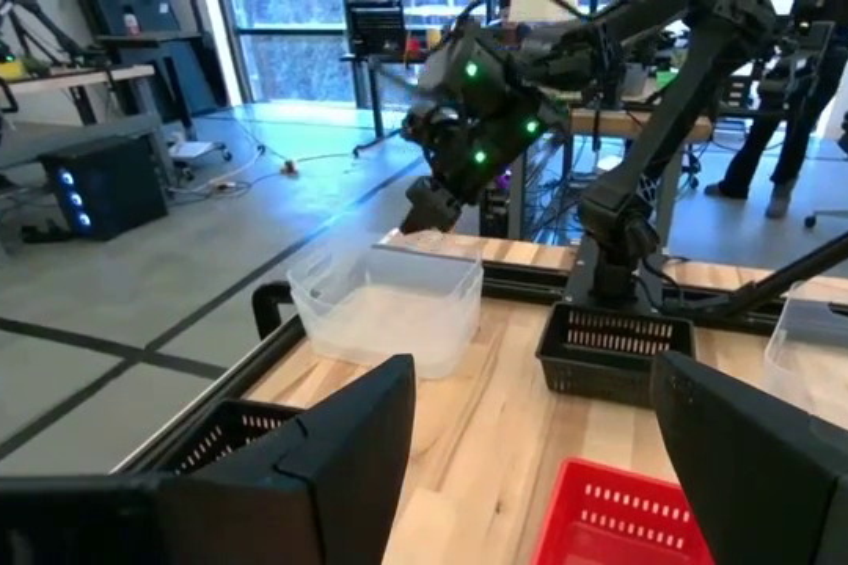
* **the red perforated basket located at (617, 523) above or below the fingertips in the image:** below
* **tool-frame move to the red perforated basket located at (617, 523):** 0.090 m to the right, then 0.245 m down, then 0.205 m forward
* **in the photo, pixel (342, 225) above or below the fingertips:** above
